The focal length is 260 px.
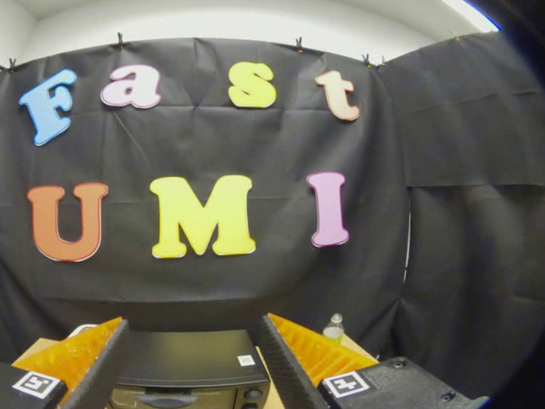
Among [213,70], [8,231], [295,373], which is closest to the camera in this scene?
[295,373]

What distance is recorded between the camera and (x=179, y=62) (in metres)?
0.85

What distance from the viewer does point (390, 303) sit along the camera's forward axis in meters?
1.07

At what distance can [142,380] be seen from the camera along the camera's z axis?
0.32 meters

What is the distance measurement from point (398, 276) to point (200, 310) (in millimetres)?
918

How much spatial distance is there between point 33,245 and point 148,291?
46.7 cm

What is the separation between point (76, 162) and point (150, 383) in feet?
2.71

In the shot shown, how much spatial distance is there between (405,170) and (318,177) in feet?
1.72

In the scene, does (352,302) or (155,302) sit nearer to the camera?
(155,302)

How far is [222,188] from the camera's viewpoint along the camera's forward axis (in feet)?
2.85

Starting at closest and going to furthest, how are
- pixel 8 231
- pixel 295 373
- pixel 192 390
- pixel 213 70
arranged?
pixel 295 373
pixel 192 390
pixel 8 231
pixel 213 70

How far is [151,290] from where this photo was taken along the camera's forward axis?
725mm

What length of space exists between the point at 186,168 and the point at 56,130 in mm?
549

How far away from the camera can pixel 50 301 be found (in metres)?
0.57

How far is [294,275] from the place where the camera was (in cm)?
89.9

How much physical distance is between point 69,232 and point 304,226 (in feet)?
2.73

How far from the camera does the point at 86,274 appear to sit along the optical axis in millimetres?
652

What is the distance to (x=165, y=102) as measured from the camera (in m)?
0.82

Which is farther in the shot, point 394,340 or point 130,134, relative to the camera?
point 394,340

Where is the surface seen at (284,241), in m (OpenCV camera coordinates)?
(0.046, 0.147, 0.910)

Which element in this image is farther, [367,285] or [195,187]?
[367,285]

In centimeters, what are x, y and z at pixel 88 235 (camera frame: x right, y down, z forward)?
(-59.2, 11.4, 67.9)

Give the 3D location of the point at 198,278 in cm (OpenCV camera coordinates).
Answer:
(-23.6, 28.2, 79.0)
